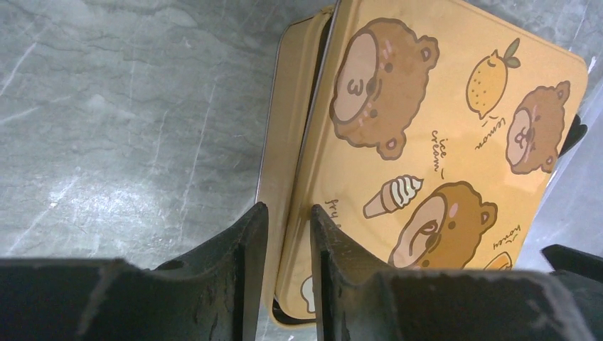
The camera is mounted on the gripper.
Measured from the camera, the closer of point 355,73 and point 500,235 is point 355,73.
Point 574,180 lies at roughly 0.339 m from the camera.
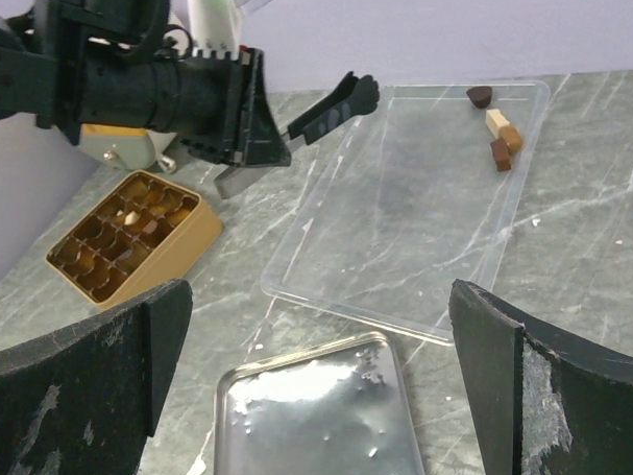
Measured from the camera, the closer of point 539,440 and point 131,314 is point 539,440.
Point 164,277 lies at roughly 0.571 m from the camera.
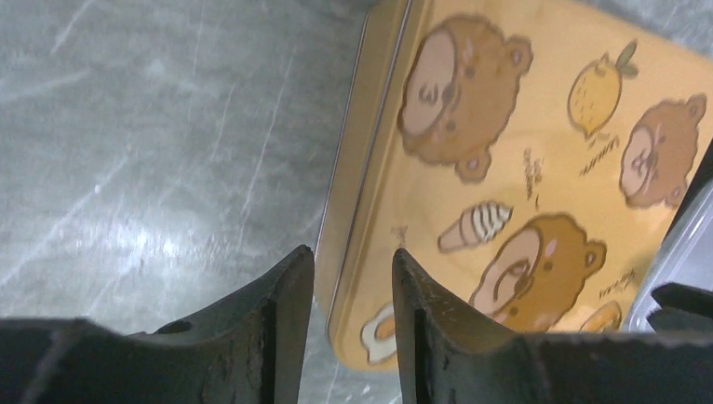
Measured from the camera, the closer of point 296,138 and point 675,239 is point 296,138.
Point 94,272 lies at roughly 0.206 m from the camera.
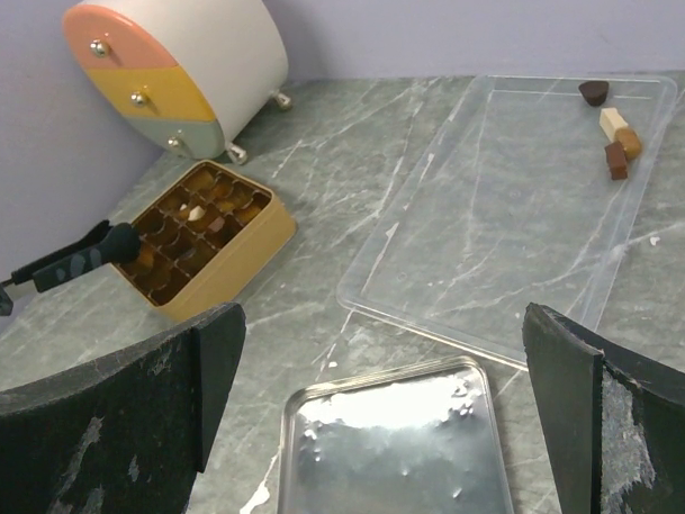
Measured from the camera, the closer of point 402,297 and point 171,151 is point 402,297.
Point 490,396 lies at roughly 0.386 m from the camera.
